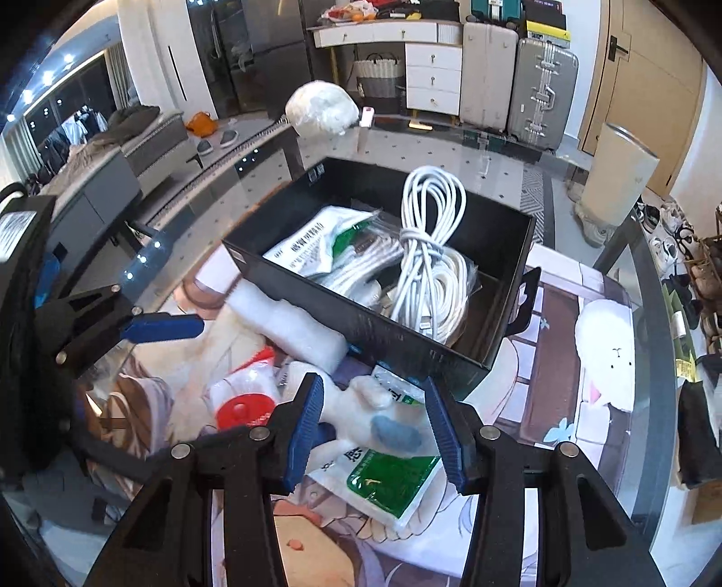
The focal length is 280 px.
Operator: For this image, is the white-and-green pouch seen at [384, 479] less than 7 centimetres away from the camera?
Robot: no
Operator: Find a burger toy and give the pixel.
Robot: not visible
